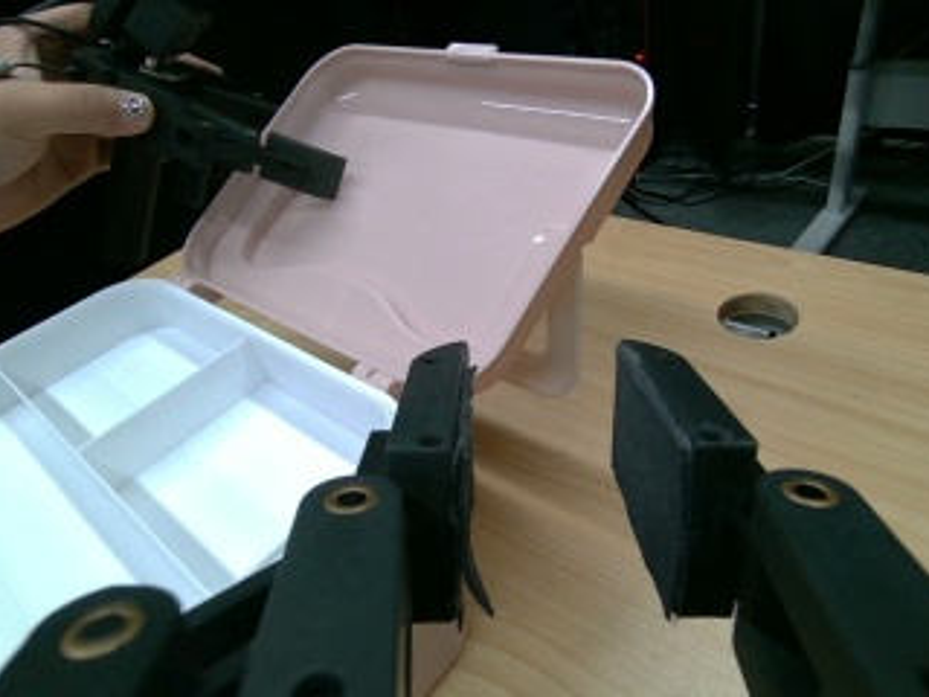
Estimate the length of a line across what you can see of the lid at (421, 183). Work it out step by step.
Physical size ≈ 16.4 cm
Opposite edges: (352, 358), (475, 47)
Size in pixels = √((475 - 352)² + (358 - 47)²) = 334 px
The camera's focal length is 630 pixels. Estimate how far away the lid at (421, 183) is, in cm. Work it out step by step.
Depth = focal length · physical size / size in pixels = 630 · 16.4 / 334 = 30.9 cm
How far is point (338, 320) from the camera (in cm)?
30.1
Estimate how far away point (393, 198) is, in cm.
32.4
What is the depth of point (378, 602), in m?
0.052
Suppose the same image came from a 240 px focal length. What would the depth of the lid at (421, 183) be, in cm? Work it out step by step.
Depth = focal length · physical size / size in pixels = 240 · 16.4 / 334 = 11.8 cm
